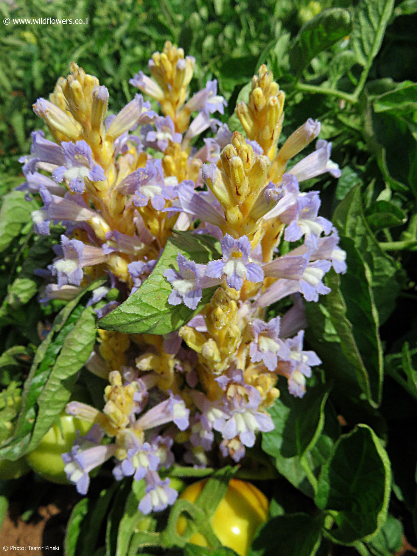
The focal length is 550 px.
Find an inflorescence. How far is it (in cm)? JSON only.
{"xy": [131, 239], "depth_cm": 29.2}
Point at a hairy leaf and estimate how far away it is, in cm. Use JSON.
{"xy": [159, 290], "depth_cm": 25.6}
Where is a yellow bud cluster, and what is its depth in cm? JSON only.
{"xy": [239, 184], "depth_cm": 24.4}
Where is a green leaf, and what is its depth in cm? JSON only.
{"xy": [357, 322], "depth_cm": 34.9}
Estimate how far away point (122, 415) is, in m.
0.303
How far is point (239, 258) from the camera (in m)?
0.249
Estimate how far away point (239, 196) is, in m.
0.248
